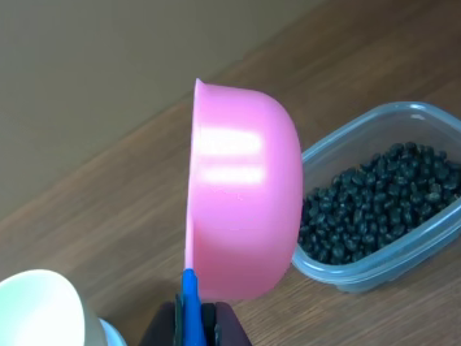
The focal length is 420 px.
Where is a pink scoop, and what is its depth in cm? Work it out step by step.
Location: (246, 163)
Endpoints: (188, 189), (301, 196)
Size in the image = sqrt((301 - 188)^2 + (196 - 189)^2) = 113 px
Real size: about 2.8 cm
Depth = focal length * real size / size in the image = 420 * 2.8 / 113 = 10.4 cm
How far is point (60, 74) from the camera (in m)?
0.543
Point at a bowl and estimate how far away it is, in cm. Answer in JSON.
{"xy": [399, 122], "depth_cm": 34.9}
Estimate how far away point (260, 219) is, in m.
0.101
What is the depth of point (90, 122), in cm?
59.9
